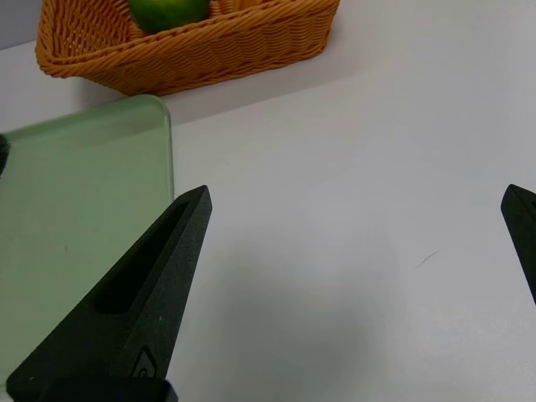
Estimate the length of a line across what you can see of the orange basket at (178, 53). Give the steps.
Actual span: about 26.9 cm
Edge pixels: (34, 47), (325, 47)
Span in the image = 325 - 34 = 291 px
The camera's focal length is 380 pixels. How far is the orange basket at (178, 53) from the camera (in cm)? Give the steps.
Distance = focal length * actual span / span in the image = 380 * 26.9 / 291 = 35.1 cm
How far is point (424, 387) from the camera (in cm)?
25.9
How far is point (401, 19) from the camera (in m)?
0.414
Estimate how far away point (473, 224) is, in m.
0.304
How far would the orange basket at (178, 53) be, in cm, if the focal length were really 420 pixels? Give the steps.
Distance = focal length * actual span / span in the image = 420 * 26.9 / 291 = 38.8 cm
